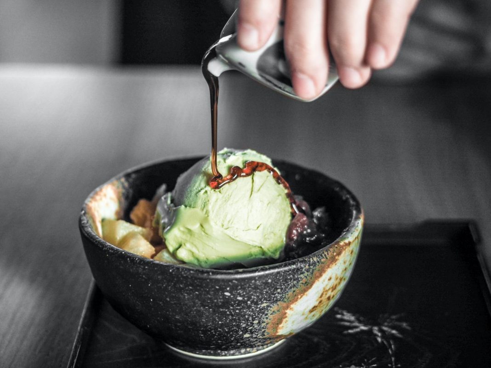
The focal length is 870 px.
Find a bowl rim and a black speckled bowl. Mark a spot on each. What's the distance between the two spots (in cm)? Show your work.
Bowl rim: at (214, 272), depth ≈ 37.2 cm
Black speckled bowl: at (217, 291), depth ≈ 37.2 cm
Gap in the image plane ≈ 0.9 cm
Depth gap = 37.2 − 37.2 = 0.0 cm
Straight-line distance = √(gap in the image plane² + depth gap²) = √(0.9² + 0.0²) = 0.9 cm
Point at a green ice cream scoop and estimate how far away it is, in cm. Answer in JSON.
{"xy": [225, 215], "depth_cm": 41.8}
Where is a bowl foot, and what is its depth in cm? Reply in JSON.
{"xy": [227, 352], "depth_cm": 40.5}
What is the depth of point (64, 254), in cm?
49.4
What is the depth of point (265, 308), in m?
0.382
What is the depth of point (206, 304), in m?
0.376
